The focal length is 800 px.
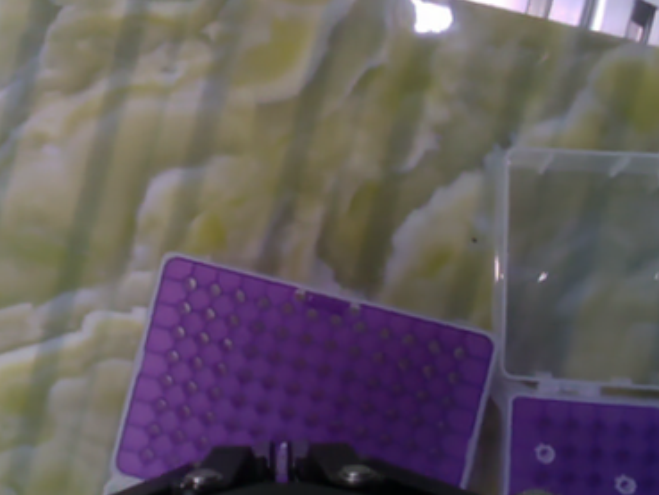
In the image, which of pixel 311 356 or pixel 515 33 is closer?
pixel 311 356

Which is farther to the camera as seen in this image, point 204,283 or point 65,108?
point 65,108

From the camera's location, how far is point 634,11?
1.071 feet

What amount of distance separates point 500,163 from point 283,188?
0.089 meters

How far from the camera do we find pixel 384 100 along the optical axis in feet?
1.077

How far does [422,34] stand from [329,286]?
0.358 feet

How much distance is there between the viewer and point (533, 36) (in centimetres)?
32.7

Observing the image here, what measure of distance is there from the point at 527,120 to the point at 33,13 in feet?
0.686

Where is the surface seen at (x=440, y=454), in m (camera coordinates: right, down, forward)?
(0.039, 0.073, 0.286)

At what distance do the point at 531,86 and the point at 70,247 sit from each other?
0.656ft

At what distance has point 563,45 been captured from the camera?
12.85 inches

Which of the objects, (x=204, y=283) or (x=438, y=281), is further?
(x=438, y=281)

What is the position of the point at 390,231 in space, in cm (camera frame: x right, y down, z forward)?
(2.5, -0.7, 32.9)

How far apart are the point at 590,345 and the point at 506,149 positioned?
0.085 meters

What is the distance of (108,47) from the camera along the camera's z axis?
0.331 metres

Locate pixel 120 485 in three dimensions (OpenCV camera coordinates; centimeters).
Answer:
(-8.6, 9.8, 33.1)

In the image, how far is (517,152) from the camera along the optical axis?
0.327 meters

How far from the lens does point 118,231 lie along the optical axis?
33.2 centimetres

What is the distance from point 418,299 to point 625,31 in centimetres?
13.5

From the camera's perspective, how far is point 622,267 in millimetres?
326

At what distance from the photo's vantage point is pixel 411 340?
0.947 ft
